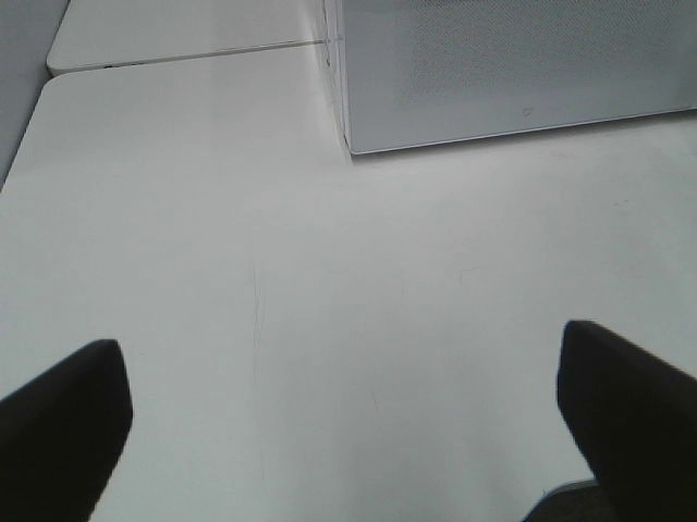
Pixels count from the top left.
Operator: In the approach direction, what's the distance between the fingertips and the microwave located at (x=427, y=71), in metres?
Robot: About 0.37 m, forward only.
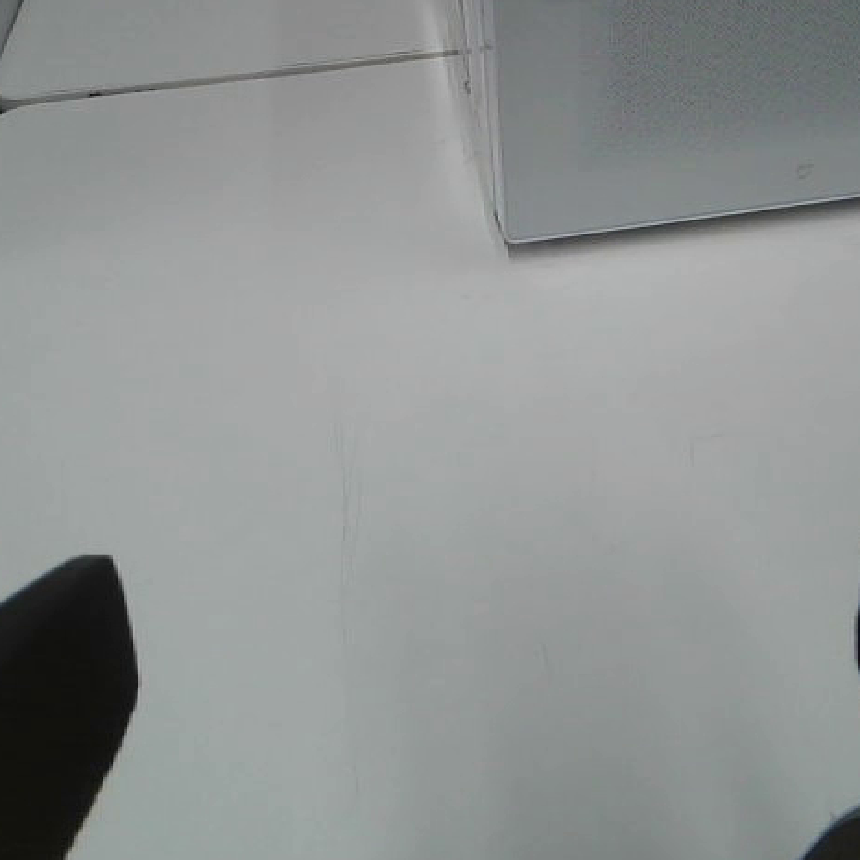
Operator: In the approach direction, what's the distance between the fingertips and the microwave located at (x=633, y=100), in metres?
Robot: About 0.37 m, forward only.
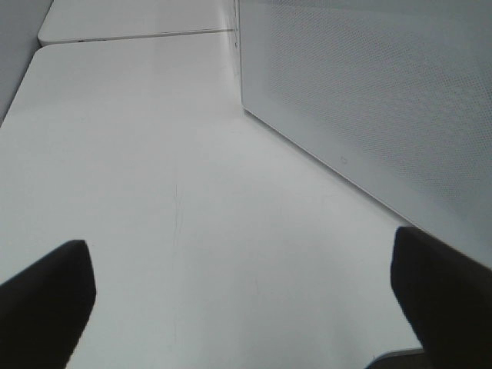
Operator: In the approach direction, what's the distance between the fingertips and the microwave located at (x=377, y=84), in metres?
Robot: About 0.25 m, forward only.
